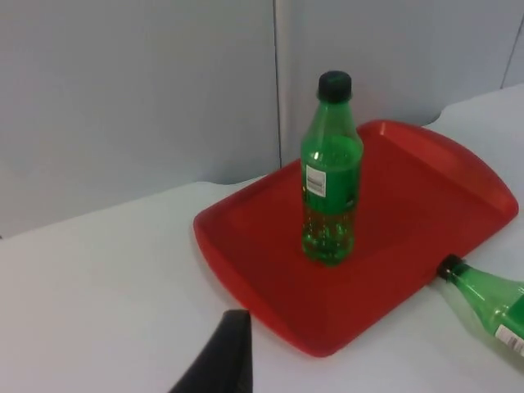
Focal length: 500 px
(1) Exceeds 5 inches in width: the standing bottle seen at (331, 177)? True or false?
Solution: false
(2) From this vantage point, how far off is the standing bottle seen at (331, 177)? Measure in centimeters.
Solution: 48.9 centimeters or so.
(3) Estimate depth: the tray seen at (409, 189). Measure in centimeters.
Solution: It's 68.5 centimeters away.
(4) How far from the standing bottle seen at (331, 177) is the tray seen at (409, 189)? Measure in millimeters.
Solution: 236 millimeters or so.
